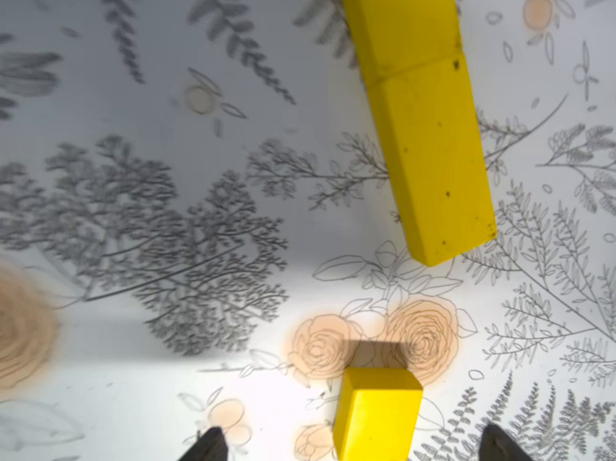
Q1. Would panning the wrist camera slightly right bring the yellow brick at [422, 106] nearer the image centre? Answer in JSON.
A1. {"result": "yes"}

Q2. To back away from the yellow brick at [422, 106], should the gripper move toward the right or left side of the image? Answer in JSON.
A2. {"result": "left"}

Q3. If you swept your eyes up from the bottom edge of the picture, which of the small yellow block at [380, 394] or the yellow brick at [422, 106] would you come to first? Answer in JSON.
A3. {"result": "the small yellow block"}

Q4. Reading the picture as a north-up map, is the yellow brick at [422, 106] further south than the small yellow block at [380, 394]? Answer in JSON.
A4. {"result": "no"}

